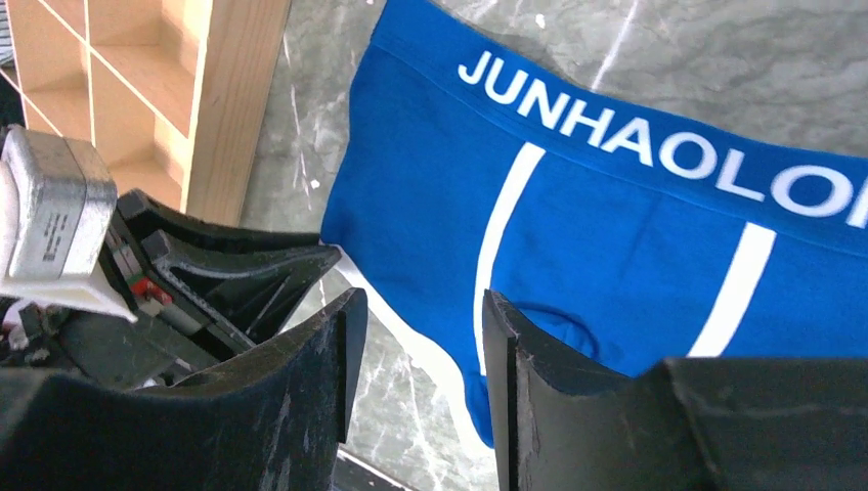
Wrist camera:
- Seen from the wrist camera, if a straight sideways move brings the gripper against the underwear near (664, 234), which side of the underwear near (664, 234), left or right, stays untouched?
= right
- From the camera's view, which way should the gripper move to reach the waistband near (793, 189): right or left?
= right
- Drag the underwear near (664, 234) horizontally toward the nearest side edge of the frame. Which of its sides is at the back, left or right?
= left
